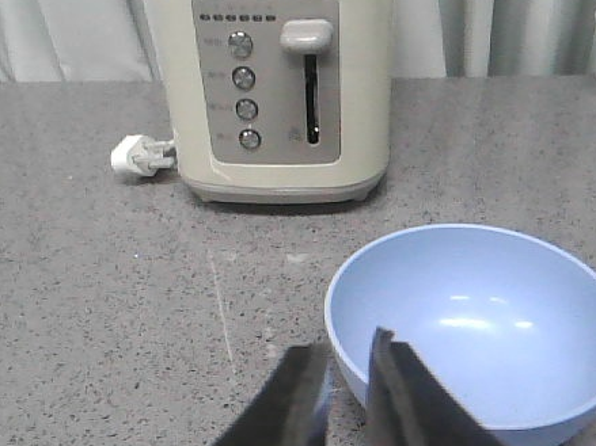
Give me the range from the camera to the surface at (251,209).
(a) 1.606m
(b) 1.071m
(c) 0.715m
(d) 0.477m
d
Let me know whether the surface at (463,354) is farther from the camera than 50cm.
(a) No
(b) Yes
a
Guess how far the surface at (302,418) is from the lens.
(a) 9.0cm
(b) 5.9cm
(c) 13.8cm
a
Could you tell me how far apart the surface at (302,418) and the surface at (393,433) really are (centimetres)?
1.4cm.
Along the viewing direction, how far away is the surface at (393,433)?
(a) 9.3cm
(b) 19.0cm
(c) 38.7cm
a
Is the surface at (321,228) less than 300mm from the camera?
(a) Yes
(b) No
b
